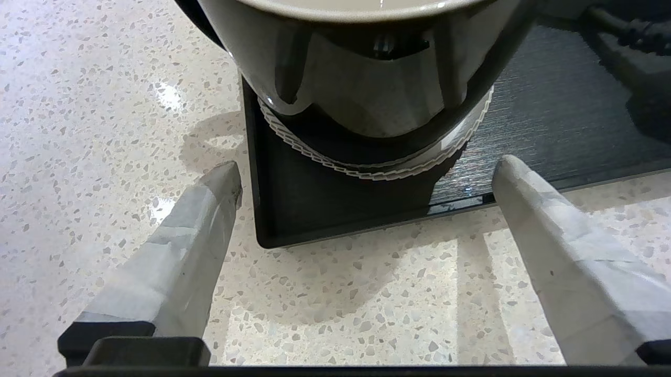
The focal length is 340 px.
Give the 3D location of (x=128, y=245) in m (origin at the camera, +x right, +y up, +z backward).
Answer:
(-0.101, -0.026, -0.164)

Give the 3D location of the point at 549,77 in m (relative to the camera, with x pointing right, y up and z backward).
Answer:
(0.103, 0.056, -0.164)

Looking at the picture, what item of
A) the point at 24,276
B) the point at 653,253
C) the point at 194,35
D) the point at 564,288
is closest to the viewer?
the point at 564,288

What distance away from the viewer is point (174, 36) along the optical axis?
8.18 inches

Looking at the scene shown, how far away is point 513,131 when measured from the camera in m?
0.16

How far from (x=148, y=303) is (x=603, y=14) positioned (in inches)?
8.78

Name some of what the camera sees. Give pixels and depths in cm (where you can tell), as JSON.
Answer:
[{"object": "counter", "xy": [104, 104], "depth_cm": 19.7}, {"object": "black mug", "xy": [361, 68]}]

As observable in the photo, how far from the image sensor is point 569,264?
84mm

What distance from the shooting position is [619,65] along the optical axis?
16.1cm

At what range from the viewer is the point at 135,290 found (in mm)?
80

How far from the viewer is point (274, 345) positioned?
0.14 meters

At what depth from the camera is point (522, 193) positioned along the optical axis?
0.11 m

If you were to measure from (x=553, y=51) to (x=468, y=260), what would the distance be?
115 millimetres

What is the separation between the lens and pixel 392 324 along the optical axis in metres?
0.14

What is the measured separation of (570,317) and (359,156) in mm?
78

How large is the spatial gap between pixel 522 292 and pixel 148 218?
173 mm

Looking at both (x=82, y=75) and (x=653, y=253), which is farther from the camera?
(x=82, y=75)

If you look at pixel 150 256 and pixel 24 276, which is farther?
pixel 24 276
